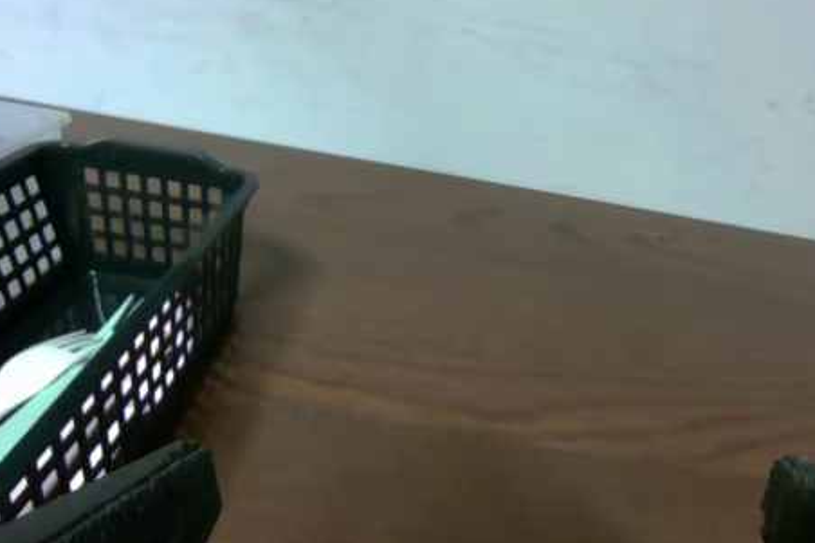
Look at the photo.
how much distance between gripper fingers and the black basket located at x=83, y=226
Answer: Around 0.362 meters to the black basket.
